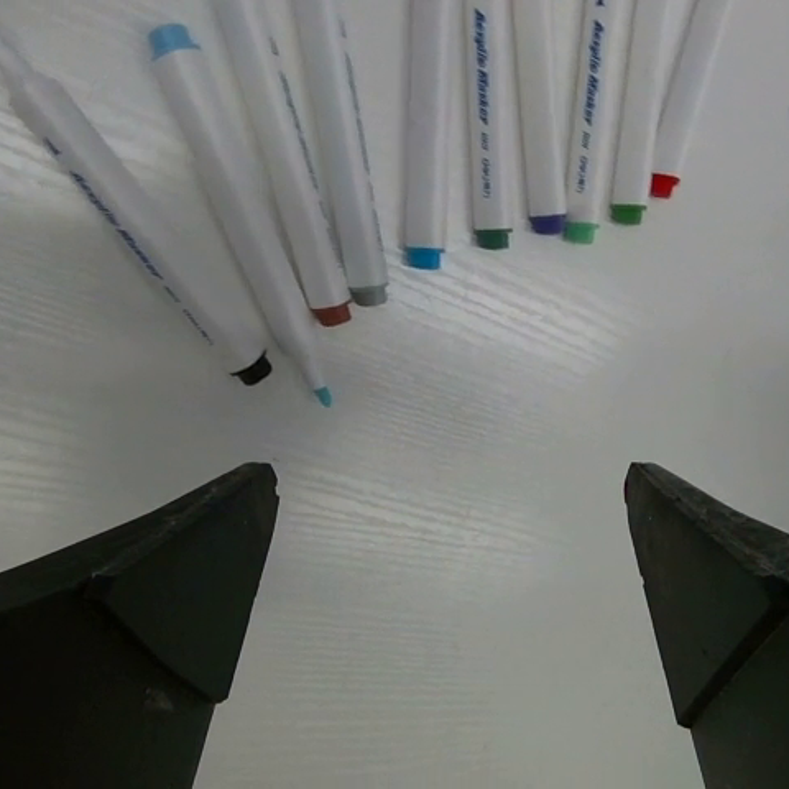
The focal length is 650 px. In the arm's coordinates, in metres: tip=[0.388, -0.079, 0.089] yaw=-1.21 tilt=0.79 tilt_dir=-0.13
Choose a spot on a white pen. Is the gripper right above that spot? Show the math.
White pen: pixel (179, 64)
Where the gripper would land: (361, 409)
Offset right in the picture ~ -0.047 m
Offset up in the picture ~ 0.099 m
Picture right, in the arm's axes = (cos(yaw), sin(yaw)) = (cos(-1.21), sin(-1.21)) = (0.353, -0.936)
Picture up, in the arm's axes = (-sin(yaw), cos(yaw)) = (0.936, 0.353)
Move = offset right * picture right + offset up * picture up = -0.047 * (0.353, -0.936) + 0.099 * (0.936, 0.353) = (0.076, 0.079) m
Target = tip + move = (0.388, -0.079) + (0.076, 0.079) = (0.464, 0.000) m
Distance to move = sqrt(0.076**2 + 0.079**2) = 0.110 m
Lined up (within 0.02 m)? 0.110 >= 0.02, so no
